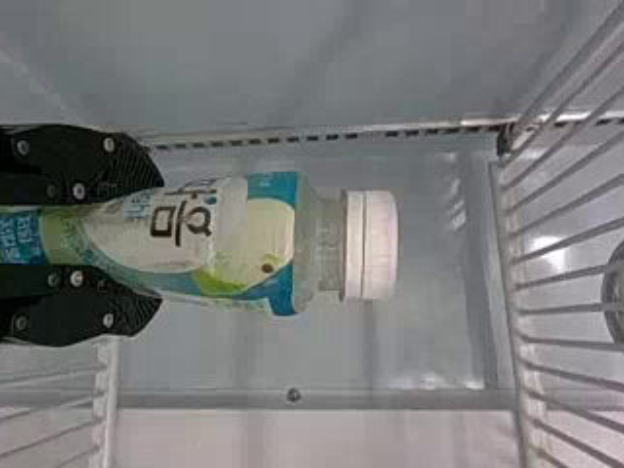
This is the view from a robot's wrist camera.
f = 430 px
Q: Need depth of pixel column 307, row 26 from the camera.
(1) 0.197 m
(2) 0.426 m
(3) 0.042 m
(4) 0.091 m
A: (1)
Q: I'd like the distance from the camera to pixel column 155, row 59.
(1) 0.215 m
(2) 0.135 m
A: (1)
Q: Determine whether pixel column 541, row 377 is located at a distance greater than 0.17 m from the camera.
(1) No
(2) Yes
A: (2)
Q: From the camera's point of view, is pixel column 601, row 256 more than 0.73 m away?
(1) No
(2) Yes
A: (1)
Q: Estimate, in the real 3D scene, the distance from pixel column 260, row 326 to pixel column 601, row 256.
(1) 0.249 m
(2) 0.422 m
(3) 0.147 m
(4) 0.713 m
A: (1)
